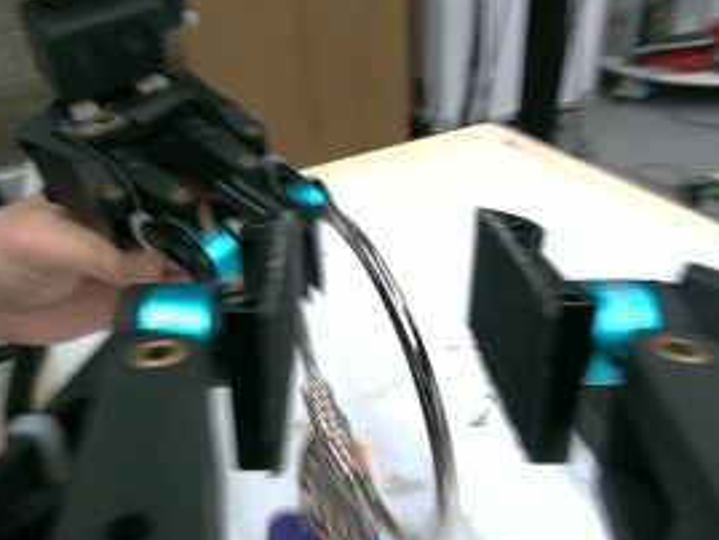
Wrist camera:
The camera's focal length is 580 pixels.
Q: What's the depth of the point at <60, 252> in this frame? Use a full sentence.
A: The point at <60, 252> is at a depth of 0.221 meters.
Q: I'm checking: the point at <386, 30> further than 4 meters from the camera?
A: No.
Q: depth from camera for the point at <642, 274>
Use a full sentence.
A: Relative to the camera, the point at <642, 274> sits at a depth of 0.464 meters.
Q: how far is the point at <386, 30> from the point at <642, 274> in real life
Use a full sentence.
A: Measured in 3D, the distance from the point at <642, 274> to the point at <386, 30> is 1.671 meters.
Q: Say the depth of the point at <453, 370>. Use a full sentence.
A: Seen from the camera, the point at <453, 370> lies at a depth of 0.381 meters.
